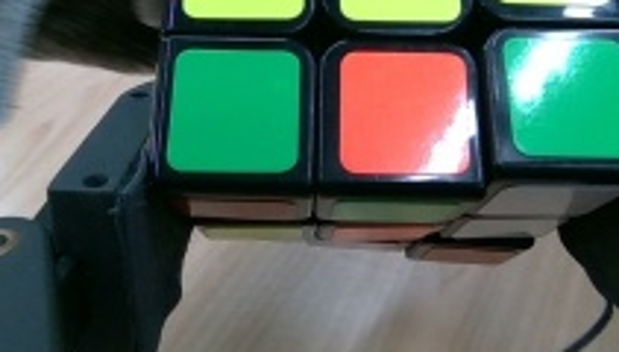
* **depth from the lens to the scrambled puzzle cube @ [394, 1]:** 8.0 centimeters.
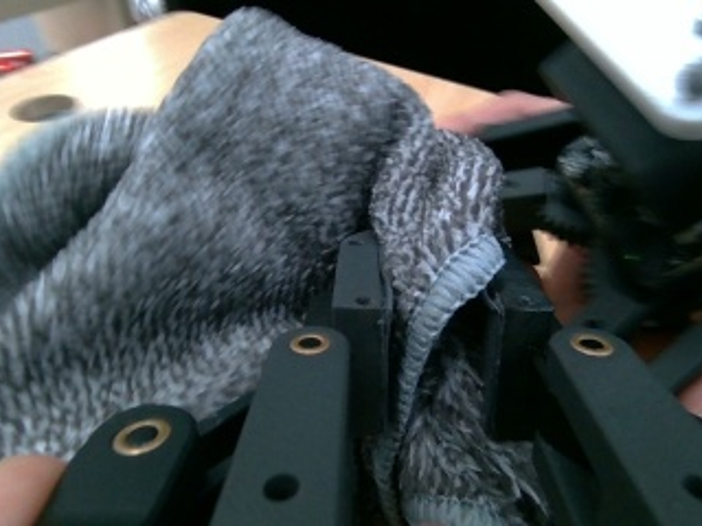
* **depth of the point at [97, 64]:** 48.4 centimeters.
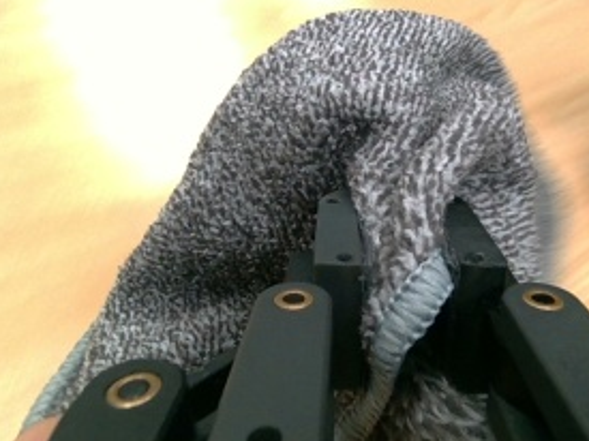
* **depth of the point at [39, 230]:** 21.6 centimeters.
